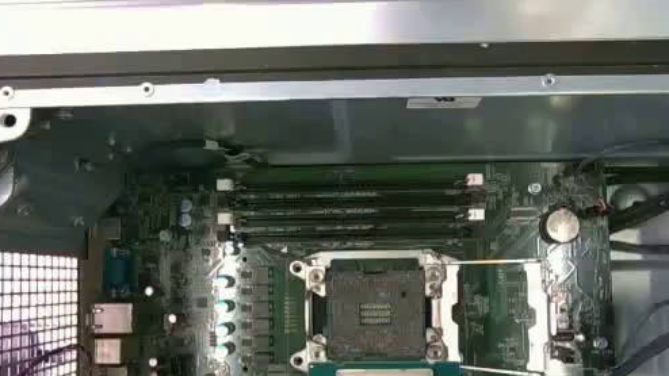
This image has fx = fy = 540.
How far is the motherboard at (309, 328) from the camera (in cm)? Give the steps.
Actual span ~ 29.9 cm
Edges: (95, 328), (608, 328)
Apparent span = 608 - 95 = 513 px
Distance from the camera = focal length * actual span / apparent span = 540 * 29.9 / 513 = 31.5 cm
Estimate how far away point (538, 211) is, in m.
0.328
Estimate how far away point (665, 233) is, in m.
0.343
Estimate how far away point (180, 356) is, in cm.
32.2
